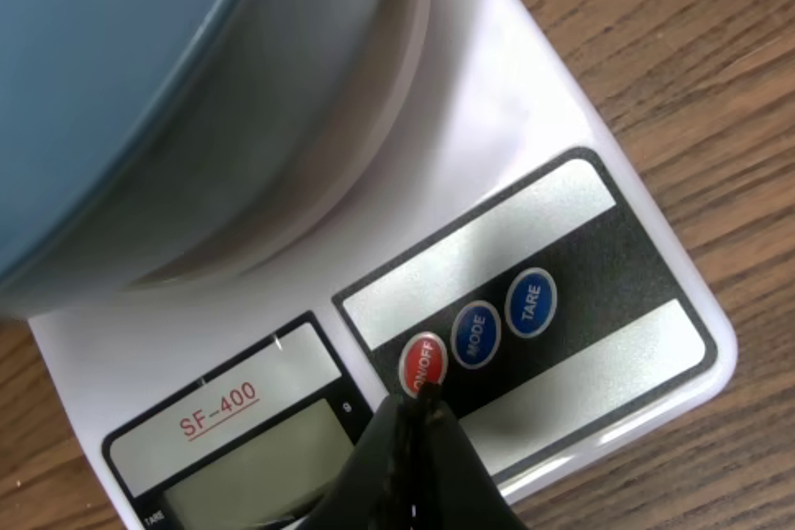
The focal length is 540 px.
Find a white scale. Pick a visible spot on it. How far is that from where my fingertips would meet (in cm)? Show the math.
Where the fingertips would meet: pixel (416, 424), depth ≈ 9.5 cm
White scale: pixel (601, 286), depth ≈ 11.6 cm
Ahead = object depth − fingertip depth = 11.6 − 9.5 = 2.1 cm
Right of the fingertips ≈ 4.0 cm
Down from the fingertips ≈ -2.3 cm
Straight-line distance = √(ahead² + right² + down²) = √(2.1² + 4.0² + (-2.3)²) = 5.1 cm
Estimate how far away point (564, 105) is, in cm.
11.7
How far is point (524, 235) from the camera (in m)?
0.118
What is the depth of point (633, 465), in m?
0.129
